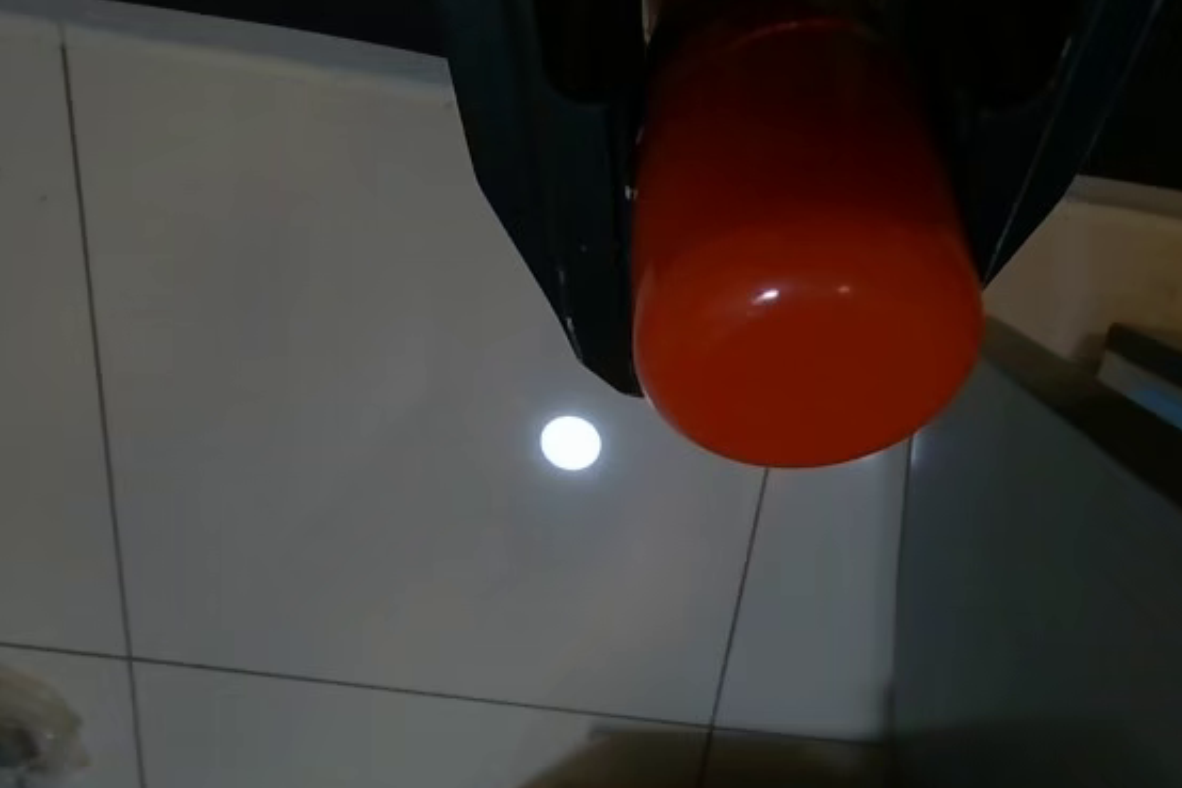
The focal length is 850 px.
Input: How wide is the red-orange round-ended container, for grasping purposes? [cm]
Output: 2.5 cm.
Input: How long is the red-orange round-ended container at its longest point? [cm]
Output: 3.7 cm.
